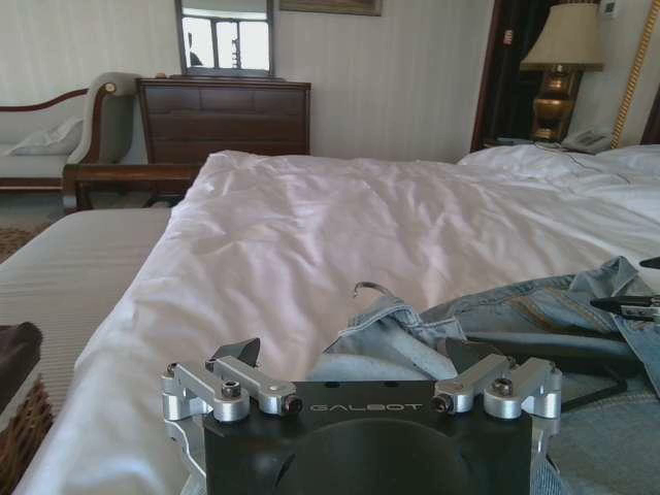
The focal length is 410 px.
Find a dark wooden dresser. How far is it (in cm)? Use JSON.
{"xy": [196, 118], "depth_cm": 277.8}
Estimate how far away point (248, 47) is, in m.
3.068
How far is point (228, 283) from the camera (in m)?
0.554
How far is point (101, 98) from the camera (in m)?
2.401
